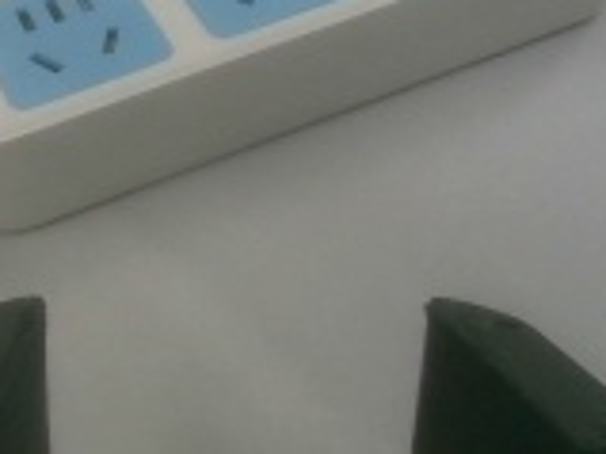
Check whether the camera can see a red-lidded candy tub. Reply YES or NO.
NO
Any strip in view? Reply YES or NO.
YES
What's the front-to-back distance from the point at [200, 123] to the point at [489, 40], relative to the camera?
approx. 0.032m
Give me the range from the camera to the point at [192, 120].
approx. 0.173m
